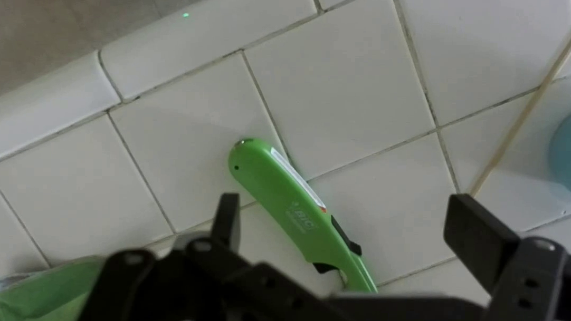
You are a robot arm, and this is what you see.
How far does the camera sit from the lighter near (281, 200)? Tell me briefly.

Looks like 283 millimeters.

From the spot at pixel (521, 180), how far is the spot at pixel (570, 60)? Tell me briefly.

Somewhere around 94 millimeters.

Compute the norm of the vector from the lighter near (281, 200) to the spot at pixel (443, 125). Answer in a sentence.

That's roughly 136 millimeters.

The spot at pixel (105, 79) from the spot at pixel (64, 318), distance? Tell me briefly.

Around 181 millimeters.

